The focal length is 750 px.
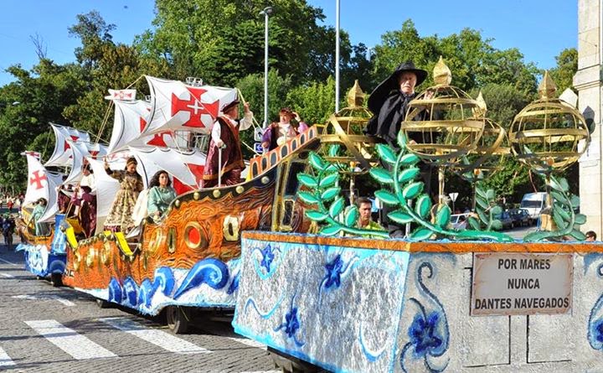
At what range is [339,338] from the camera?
5.09m

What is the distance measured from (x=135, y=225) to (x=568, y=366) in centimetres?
841

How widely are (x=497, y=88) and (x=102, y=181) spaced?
3810 cm

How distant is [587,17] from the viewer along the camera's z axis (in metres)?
17.6

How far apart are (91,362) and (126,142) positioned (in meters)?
14.8

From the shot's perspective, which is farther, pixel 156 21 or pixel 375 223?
pixel 156 21

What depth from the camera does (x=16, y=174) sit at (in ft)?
159

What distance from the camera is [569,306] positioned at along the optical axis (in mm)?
4637

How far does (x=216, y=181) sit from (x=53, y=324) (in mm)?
3363

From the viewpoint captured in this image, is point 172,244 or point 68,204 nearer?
point 172,244

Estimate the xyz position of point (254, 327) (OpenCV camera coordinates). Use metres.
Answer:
(-0.42, 1.25, 6.67)

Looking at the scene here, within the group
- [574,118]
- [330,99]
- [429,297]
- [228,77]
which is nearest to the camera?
[429,297]

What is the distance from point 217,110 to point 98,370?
10408mm

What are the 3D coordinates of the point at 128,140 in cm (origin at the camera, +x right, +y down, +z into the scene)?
(-516, -137, 2236)

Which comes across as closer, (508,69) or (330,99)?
(330,99)

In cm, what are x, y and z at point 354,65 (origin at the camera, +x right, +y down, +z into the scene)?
(432, -980, 6091)

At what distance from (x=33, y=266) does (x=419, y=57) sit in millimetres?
45602

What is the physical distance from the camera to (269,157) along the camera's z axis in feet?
28.9

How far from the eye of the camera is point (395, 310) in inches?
171

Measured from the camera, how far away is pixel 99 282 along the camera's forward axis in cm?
1201

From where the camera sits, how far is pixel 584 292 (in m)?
4.68

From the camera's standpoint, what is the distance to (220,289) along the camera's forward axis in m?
8.82

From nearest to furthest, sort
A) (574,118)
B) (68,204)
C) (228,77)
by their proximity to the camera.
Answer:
(574,118)
(68,204)
(228,77)
